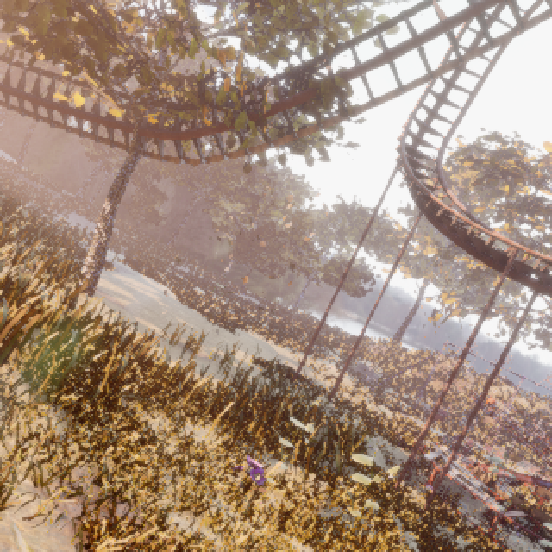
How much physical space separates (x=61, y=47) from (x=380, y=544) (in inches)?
660

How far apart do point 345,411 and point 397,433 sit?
3260 mm

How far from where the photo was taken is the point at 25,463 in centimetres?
609

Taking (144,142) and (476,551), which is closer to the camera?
(476,551)

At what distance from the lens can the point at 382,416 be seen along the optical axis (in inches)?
1376

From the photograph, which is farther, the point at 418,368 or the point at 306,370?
the point at 418,368

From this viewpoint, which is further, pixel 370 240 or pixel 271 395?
pixel 370 240

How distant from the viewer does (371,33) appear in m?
18.6

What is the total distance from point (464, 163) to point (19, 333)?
158 ft

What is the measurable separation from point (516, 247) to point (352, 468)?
9.17 meters

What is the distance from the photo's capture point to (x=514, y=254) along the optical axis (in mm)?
19875

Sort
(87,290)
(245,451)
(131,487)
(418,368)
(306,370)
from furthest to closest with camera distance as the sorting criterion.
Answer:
(418,368), (306,370), (87,290), (245,451), (131,487)

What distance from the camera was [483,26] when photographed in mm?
17597

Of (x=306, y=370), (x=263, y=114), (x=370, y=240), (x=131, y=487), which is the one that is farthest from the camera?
(x=370, y=240)

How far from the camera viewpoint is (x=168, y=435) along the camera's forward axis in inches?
451

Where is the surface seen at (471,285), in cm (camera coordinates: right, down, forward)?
(2488, 126, 7779)

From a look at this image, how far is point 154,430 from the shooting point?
11150 mm

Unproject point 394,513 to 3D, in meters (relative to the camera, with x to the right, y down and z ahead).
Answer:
(2.91, 6.14, 15.02)

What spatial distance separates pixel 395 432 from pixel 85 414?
898 inches

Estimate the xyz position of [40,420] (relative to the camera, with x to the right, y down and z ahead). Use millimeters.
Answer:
(-3429, 2095, 7566)

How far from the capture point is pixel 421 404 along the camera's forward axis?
5198 cm

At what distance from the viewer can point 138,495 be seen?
7.14 m

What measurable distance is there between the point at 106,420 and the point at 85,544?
12.8 ft
